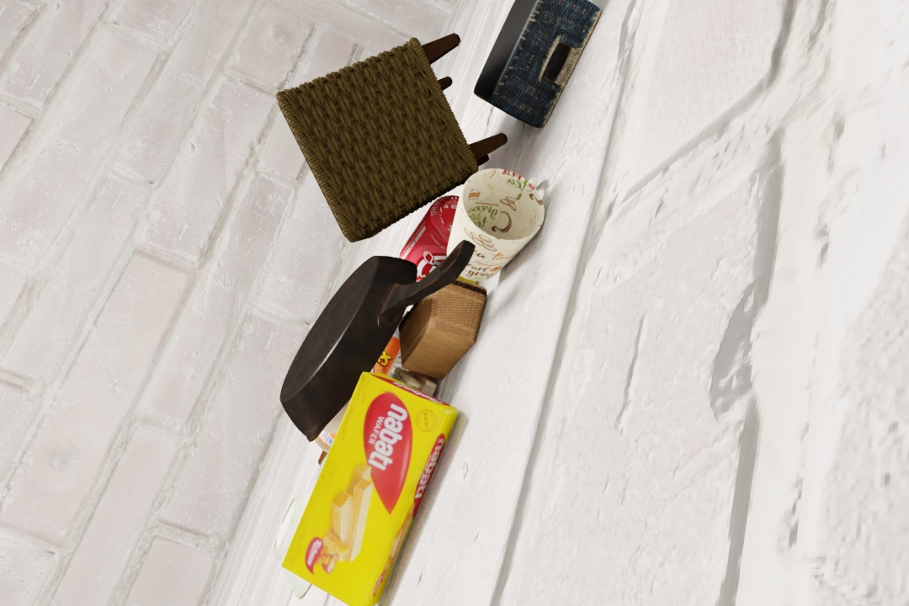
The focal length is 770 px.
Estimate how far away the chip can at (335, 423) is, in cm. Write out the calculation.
Opposite edges: (399, 341), (320, 449)
True span parallel to the image plane ≈ 18.3 cm
Apparent span = √((399 - 320)² + (449 - 341)²) = 134 px
Depth = focal length × true span / apparent span = 770 × 18.3 / 134 = 105.2 cm
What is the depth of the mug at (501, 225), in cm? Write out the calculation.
Opposite edges: (484, 168), (484, 280)
True span parallel to the image plane ≈ 11.1 cm
Apparent span = 280 - 168 = 112 px
Depth = focal length × true span / apparent span = 770 × 11.1 / 112 = 76.3 cm
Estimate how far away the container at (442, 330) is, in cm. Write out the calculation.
Opposite edges: (459, 280), (430, 377)
True span parallel to the image plane ≈ 10.7 cm
Apparent span = √((459 - 430)² + (377 - 280)²) = 101 px
Depth = focal length × true span / apparent span = 770 × 10.7 / 101 = 81.6 cm
